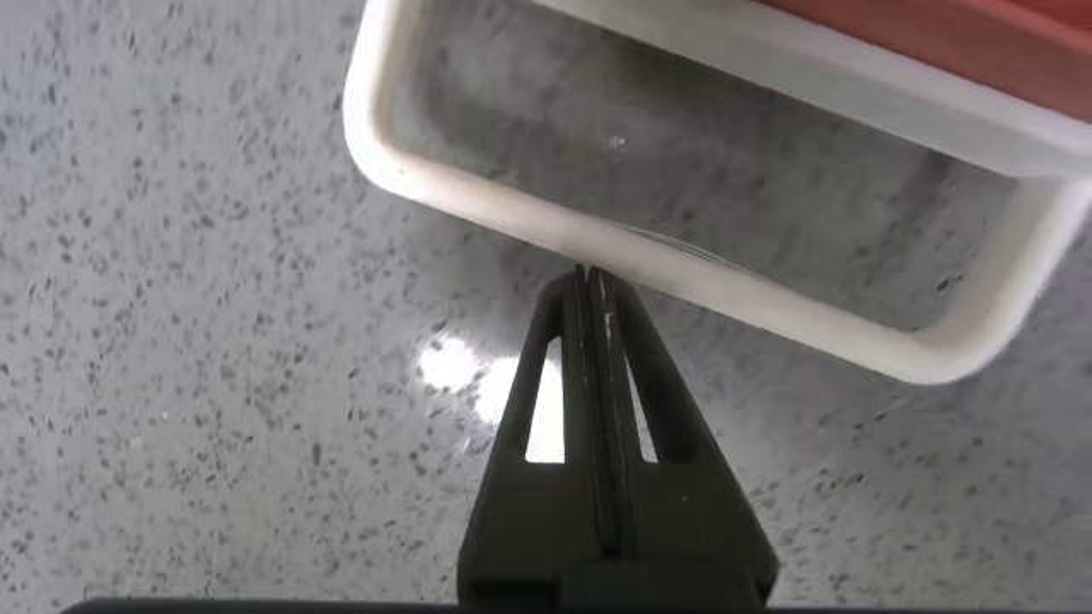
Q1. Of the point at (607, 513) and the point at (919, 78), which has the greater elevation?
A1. The point at (607, 513)

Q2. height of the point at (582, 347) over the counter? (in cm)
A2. 6.8 cm

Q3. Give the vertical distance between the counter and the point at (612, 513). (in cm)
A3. 9.6 cm

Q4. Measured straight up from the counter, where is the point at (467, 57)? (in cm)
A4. 0.0 cm

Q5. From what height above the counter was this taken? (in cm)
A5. 16.1 cm

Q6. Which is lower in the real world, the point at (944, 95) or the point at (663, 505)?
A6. The point at (944, 95)

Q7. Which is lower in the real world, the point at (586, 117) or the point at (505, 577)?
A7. The point at (586, 117)

